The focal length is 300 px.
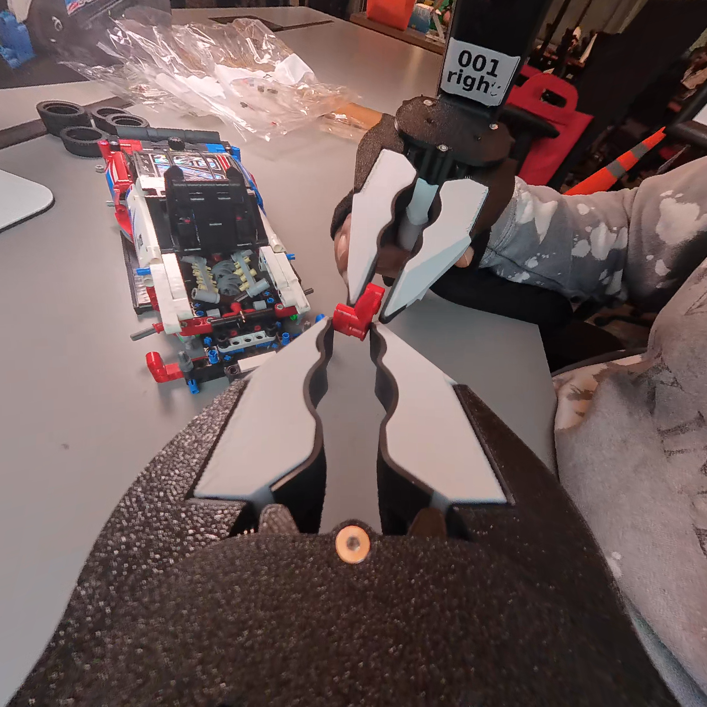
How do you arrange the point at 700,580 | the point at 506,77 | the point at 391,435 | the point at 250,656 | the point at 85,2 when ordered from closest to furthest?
the point at 250,656, the point at 391,435, the point at 700,580, the point at 506,77, the point at 85,2

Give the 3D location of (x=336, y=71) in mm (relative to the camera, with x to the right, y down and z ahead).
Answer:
(-41, -667, 703)

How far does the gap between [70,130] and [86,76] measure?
0.524 ft

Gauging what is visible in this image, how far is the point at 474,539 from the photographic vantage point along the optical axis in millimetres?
56

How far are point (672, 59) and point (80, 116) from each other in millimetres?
1280

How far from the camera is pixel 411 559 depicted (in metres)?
0.050

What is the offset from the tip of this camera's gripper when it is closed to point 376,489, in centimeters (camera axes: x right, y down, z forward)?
(1.4, 9.8, 3.0)

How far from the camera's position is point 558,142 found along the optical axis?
2.957ft

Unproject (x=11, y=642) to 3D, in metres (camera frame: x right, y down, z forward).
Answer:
(-0.135, 0.114, 0.117)

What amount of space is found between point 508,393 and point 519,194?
182 mm

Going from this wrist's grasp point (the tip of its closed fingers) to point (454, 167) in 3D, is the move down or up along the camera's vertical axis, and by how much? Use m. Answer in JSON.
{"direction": "up", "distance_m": 0.098}

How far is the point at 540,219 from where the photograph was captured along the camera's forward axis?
0.278m

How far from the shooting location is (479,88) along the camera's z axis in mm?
178

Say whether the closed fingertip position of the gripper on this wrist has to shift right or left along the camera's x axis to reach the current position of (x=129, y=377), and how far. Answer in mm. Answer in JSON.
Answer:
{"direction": "left", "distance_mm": 144}

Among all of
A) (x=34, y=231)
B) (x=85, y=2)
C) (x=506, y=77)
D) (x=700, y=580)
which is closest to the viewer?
(x=700, y=580)

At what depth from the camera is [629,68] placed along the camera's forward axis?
0.872 meters

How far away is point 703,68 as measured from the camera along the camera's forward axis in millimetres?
2885

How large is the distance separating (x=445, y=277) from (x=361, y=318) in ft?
0.675

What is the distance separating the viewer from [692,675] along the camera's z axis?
0.132 m

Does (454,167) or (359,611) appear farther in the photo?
(454,167)

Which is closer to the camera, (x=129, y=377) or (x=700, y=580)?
(x=700, y=580)

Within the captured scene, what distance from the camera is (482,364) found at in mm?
266

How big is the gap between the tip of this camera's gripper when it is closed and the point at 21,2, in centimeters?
58.8

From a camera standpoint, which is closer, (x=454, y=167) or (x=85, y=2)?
(x=454, y=167)

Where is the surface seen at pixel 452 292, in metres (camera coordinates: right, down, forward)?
(0.101, -0.063, 0.304)

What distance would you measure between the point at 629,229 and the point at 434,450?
1.131 feet

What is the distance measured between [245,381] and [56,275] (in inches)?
9.37
